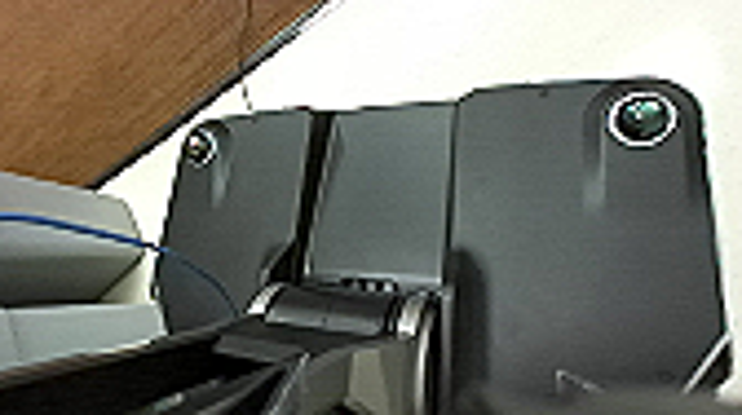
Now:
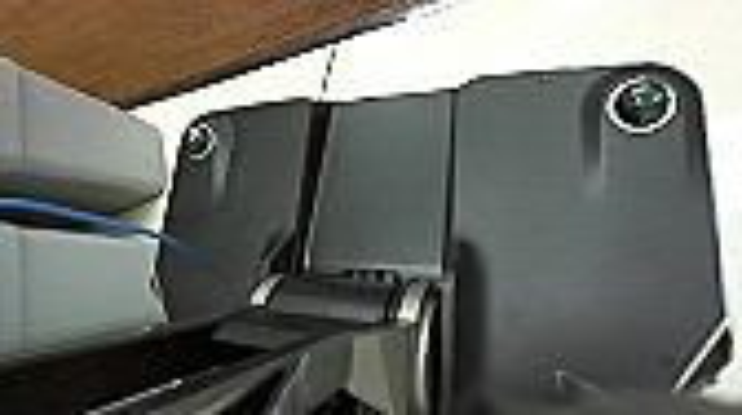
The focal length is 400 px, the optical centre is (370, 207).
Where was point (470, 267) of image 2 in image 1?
[463, 272]
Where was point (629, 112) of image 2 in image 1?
moved
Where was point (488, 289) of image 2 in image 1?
[487, 288]
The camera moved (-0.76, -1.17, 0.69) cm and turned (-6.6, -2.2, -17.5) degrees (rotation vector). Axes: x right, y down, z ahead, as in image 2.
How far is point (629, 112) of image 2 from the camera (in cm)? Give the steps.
Match in image 1: it moved, so can't triangulate
Depth by eye ~ 38.1 cm
